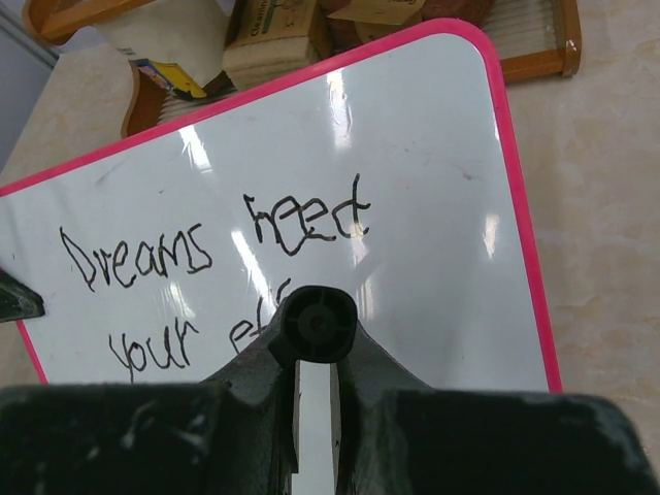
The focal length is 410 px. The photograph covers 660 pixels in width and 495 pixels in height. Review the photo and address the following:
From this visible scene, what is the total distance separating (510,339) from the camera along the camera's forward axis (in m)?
0.191

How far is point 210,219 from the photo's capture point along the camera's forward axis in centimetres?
22.7

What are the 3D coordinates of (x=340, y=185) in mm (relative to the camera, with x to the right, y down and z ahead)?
(5, -32, 200)

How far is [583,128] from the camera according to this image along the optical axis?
12.48 inches

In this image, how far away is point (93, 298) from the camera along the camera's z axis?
26.7 cm

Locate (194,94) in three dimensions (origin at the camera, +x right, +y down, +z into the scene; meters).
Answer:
(-0.162, -0.186, 0.478)

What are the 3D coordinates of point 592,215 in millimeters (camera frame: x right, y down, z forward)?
(191, -26, 291)

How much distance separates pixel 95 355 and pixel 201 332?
9.3 centimetres

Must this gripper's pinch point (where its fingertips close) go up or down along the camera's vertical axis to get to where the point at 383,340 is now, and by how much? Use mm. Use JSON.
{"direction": "down", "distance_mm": 27}

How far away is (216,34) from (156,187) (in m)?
0.289

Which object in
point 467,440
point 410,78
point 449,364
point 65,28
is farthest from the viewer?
point 65,28

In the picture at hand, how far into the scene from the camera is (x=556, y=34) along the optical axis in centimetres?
34.5

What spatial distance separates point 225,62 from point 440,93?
31.5cm

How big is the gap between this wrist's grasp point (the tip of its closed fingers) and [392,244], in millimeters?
65

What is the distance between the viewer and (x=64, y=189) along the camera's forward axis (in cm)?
25.4

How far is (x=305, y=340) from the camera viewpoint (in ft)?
0.289

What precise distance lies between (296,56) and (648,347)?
14.34 inches

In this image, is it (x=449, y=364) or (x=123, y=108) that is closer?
(x=449, y=364)

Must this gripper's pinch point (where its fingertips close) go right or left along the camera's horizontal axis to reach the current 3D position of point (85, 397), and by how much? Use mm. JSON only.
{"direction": "left", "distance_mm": 17}

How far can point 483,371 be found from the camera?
0.198 m

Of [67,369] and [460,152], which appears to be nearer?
[460,152]

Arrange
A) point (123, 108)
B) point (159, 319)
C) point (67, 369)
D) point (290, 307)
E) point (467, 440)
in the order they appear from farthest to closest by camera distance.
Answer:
point (123, 108) > point (67, 369) > point (159, 319) > point (290, 307) > point (467, 440)

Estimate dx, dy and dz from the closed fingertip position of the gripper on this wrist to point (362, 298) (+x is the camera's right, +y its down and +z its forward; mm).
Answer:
(20, 5, 60)

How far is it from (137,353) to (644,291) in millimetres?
336

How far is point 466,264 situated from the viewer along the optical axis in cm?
19.0

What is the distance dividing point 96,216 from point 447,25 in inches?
8.84

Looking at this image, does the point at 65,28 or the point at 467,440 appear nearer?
the point at 467,440
